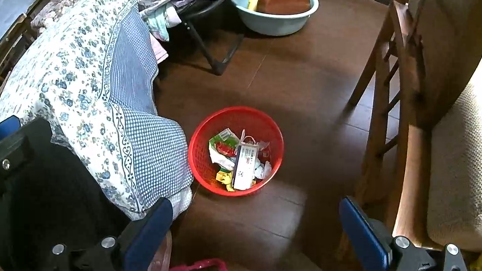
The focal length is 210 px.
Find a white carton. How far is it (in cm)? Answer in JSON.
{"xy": [245, 166], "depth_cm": 47.1}
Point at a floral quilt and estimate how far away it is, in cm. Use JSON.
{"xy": [87, 73], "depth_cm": 25.1}
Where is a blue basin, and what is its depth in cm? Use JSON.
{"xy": [275, 26], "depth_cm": 76.3}
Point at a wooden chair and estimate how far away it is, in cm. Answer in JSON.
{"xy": [410, 147], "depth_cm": 16.7}
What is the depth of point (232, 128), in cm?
52.8
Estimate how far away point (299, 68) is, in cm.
76.0
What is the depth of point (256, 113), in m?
0.47
